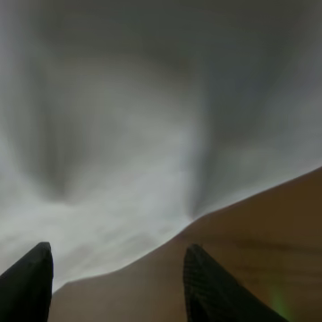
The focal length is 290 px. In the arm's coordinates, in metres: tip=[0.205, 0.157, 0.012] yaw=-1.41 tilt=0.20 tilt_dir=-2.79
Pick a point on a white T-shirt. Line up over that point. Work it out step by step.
White T-shirt: pixel (103, 134)
Where the gripper would land: (116, 212)
Gap right in the image ~ -0.004 m
Gap up in the image ~ 0.037 m
Image right, in the arm's axes = (cos(yaw), sin(yaw)) = (cos(-1.41), sin(-1.41)) = (0.160, -0.987)
Image up, in the arm's axes = (-sin(yaw), cos(yaw)) = (0.987, 0.160)
Move = gap right * image right + gap up * image up = -0.004 * (0.160, -0.987) + 0.037 * (0.987, 0.160) = (0.036, 0.010) m
Target = tip + move = (0.205, 0.157) + (0.036, 0.010) = (0.241, 0.167) m
Distance to move = sqrt(0.036**2 + 0.010**2) = 0.037 m
Already lined up (within 0.02 m)? 0.037 >= 0.02, so no
